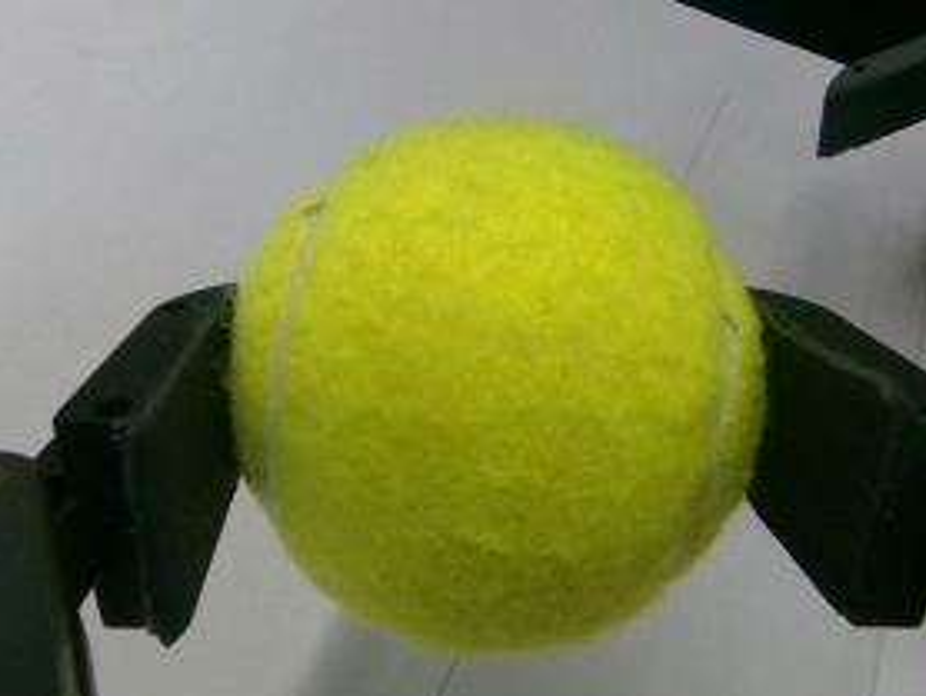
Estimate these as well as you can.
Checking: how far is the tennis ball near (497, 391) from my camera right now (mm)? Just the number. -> 58
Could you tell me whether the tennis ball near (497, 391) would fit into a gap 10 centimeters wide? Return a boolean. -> True
